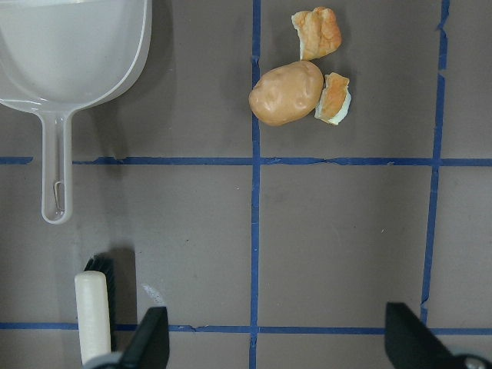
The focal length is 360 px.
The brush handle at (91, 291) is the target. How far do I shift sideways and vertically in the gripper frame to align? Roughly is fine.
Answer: To center the brush handle at (91, 291) on the tool axis, the gripper moves 21 cm left and 11 cm down.
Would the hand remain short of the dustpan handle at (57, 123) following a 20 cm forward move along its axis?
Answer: yes
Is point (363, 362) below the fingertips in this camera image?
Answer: Yes.
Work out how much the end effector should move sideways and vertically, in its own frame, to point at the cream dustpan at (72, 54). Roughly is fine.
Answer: Aligning the claw with the cream dustpan at (72, 54) in gripper coordinates takes 24 cm left and 19 cm up.
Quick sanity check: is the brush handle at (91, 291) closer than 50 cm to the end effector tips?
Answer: yes
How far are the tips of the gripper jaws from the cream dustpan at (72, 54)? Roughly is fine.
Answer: Close to 45 cm.
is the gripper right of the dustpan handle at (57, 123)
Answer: yes
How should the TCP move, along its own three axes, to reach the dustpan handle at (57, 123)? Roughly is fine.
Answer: It's 23 cm left, 10 cm up and 26 cm forward.
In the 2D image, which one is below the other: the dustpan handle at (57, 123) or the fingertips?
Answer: In the 2D image, the fingertips are below the dustpan handle at (57, 123).
